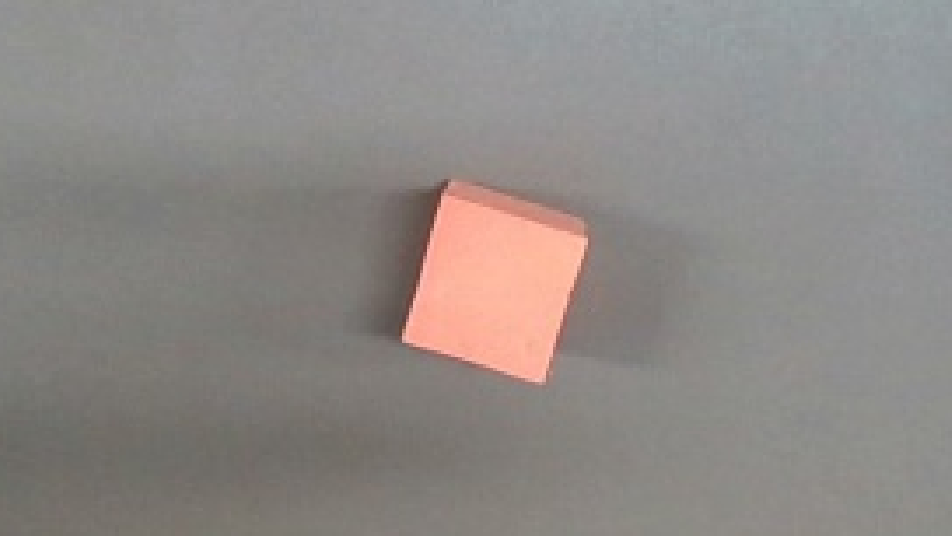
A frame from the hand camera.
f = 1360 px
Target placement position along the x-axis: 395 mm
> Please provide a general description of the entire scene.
A salmon-orange block with a square face rests at a slight angle on a plain grey surface. Soft shadows extend to either side of it. No other objects are visible.
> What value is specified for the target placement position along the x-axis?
The specified target placement position along the x-axis is 395 mm.
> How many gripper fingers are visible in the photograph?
None are visible.
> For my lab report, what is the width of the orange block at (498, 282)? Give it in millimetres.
59 mm
